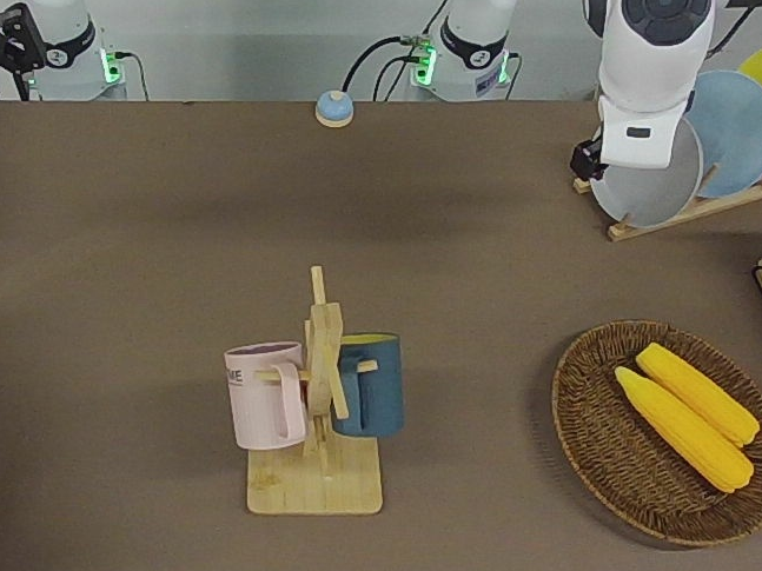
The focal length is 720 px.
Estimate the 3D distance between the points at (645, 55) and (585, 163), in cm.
23.7
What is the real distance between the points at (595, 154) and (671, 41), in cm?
23.7
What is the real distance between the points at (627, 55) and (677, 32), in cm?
4.6
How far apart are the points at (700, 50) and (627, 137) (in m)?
0.124
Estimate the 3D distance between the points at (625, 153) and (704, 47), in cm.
13.3
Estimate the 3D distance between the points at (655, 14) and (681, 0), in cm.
2.2
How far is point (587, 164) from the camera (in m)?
0.851
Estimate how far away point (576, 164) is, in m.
0.887
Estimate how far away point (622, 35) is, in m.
0.634
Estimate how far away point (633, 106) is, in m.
0.717
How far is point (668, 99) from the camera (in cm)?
70.2
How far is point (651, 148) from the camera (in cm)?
72.9
